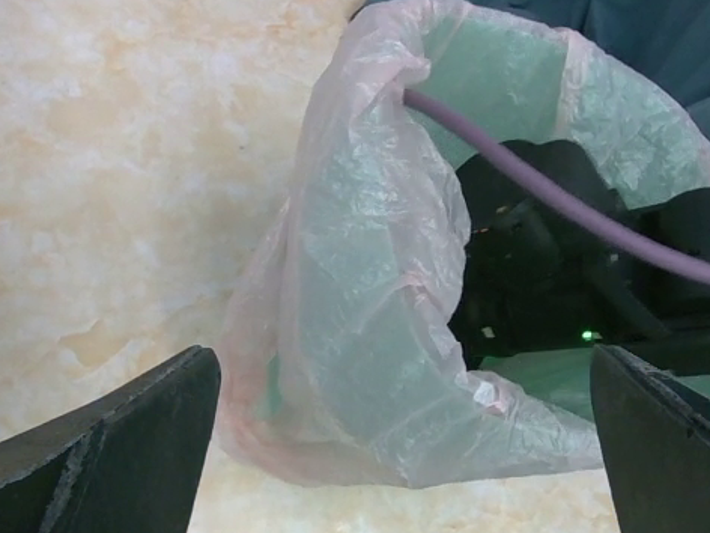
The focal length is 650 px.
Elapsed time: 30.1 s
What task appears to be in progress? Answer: A gripper appears to be handling or reaching towards an open plastic bag.
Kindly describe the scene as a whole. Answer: A thin, crumpled plastic bag stands open on a cream and beige mottled surface, with a black object bearing a small green light inside it. A purple cable or tube crosses the opening, and dark blue material is visible at the upper right. Two dark gripper fingers extend into view from the lower left and lower right.
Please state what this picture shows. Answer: The picture shows an open, translucent plastic bag containing a black object, with a purple cable or tube passing across it and two dark gripper fingers at the lower edge.
lateral offset of the draped bag at <357, 285> from the gripper fingers? Answer: From here, 1.7 cm to the left.
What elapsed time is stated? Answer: 30.1 seconds
